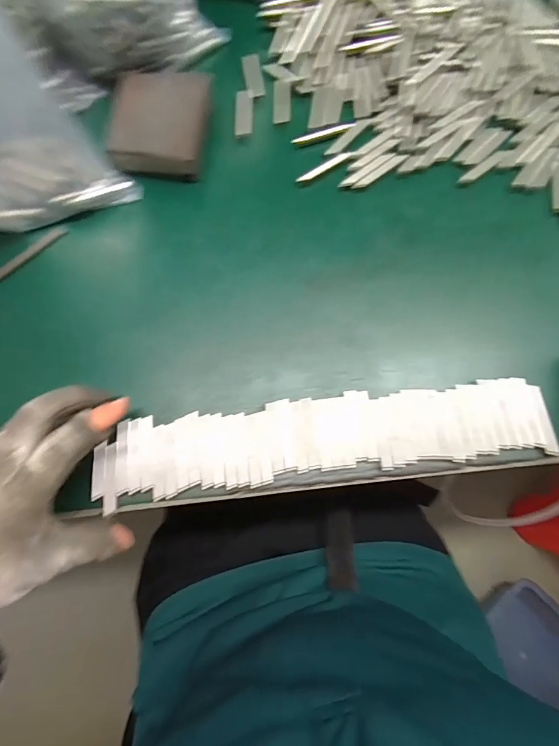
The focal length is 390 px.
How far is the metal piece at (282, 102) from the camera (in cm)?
34.2
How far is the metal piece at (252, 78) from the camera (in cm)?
35.1
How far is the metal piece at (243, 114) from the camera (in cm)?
34.0
